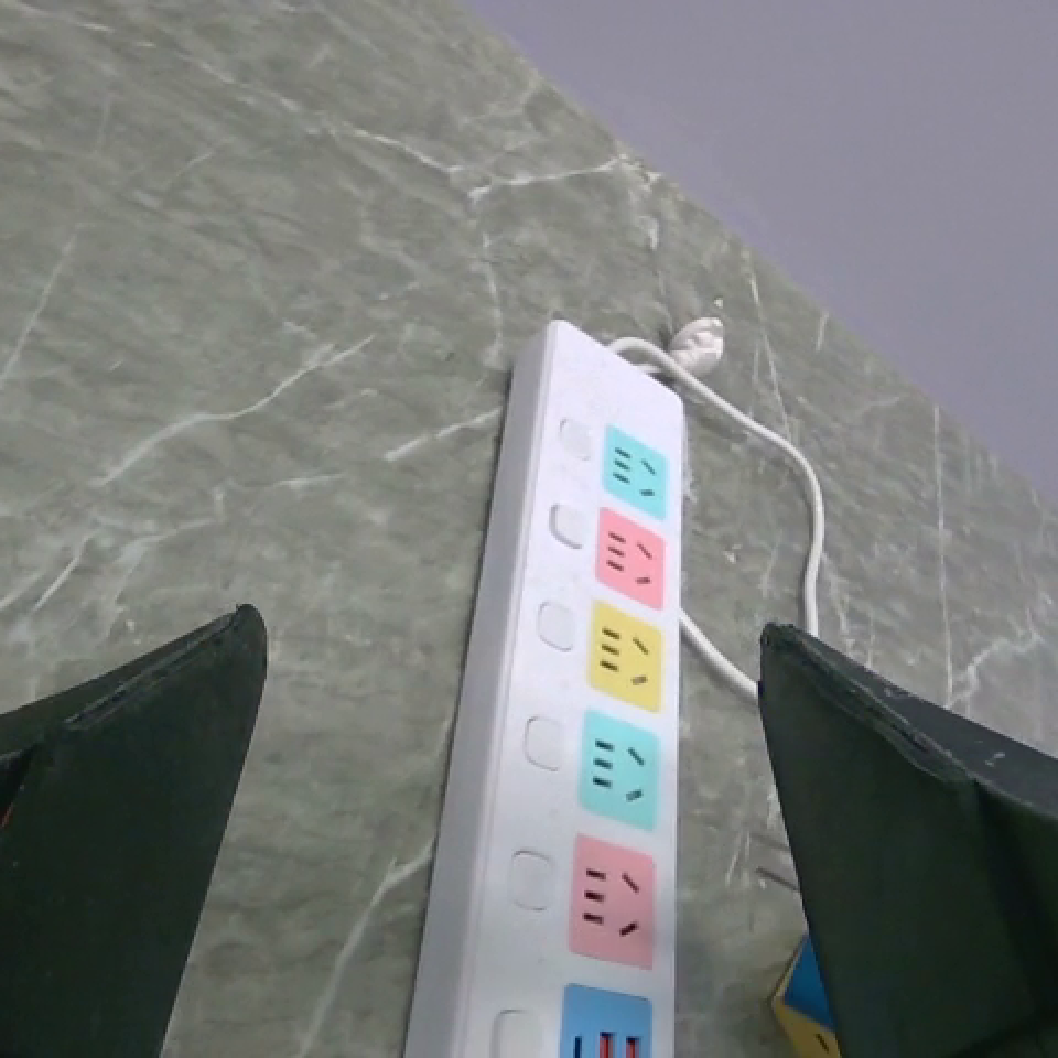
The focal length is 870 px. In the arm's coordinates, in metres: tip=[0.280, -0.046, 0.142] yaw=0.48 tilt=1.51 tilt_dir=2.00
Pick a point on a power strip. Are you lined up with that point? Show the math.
Power strip: at (549, 931)
Spot straight below the gripper: (223, 811)
Gap right in the picture: about 0.089 m
Gap up in the picture: about -0.024 m
Picture right, in the arm's axes = (cos(yaw), sin(yaw)) = (cos(0.48), sin(0.48)) = (0.887, 0.462)
Picture up, in the arm's axes = (-sin(yaw), cos(yaw)) = (-0.462, 0.887)
Move = gap right * picture right + gap up * picture up = 0.089 * (0.887, 0.462) + (-0.024) * (-0.462, 0.887) = (0.090, 0.020) m
Target = tip + move = (0.280, -0.046) + (0.090, 0.020) = (0.370, -0.026) m
Distance to move = sqrt(0.090^2 + 0.020^2) = 0.092 m
Lined up (within 0.02 m)? 0.092 >= 0.02, so no
